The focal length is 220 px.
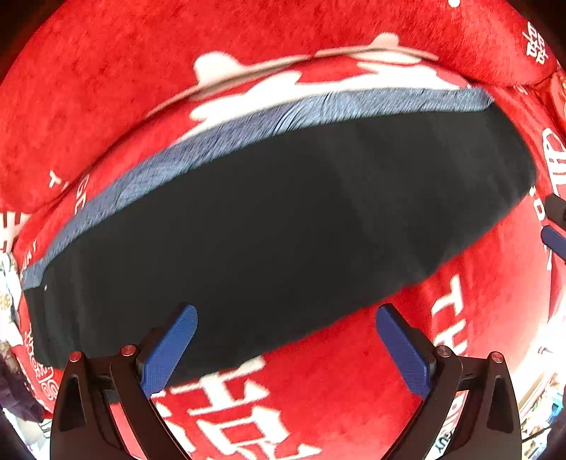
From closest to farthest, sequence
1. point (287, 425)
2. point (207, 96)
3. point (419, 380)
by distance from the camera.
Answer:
point (419, 380), point (287, 425), point (207, 96)

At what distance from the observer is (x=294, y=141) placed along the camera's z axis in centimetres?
15.1

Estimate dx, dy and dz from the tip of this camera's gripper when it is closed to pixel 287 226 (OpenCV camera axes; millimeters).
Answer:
(3, -43, 12)

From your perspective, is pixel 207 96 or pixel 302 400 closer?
pixel 302 400

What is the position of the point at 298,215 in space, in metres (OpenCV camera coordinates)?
(0.009, -0.015, 0.143)

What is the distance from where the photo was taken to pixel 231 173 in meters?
0.151

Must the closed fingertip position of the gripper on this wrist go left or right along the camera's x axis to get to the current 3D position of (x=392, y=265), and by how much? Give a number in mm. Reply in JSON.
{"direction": "right", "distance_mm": 75}

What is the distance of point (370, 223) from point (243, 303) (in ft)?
0.330

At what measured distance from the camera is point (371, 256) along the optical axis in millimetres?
137

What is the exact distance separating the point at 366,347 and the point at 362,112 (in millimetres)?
190

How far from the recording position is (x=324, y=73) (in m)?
0.181

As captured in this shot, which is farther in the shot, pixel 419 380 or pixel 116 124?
pixel 116 124

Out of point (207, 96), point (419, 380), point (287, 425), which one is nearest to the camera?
point (419, 380)

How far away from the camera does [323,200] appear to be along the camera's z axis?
143 mm

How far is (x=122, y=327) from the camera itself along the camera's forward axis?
5.48 inches

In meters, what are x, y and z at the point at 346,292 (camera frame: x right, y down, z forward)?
(0.041, 0.035, 0.136)

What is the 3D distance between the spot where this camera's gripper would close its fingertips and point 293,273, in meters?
0.016

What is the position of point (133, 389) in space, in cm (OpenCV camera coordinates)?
(-4.7, 4.7, 4.3)

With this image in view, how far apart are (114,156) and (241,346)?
0.851 feet

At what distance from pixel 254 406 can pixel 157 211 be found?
17.6 cm

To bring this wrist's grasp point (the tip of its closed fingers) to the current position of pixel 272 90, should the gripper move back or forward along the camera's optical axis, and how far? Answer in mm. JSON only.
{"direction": "forward", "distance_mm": 53}

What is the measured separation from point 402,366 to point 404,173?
132 millimetres

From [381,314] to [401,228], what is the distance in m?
0.069

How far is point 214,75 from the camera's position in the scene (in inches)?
6.32

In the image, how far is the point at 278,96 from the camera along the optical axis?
18.2 cm

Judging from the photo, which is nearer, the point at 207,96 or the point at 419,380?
the point at 419,380

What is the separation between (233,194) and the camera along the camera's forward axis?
0.148 m
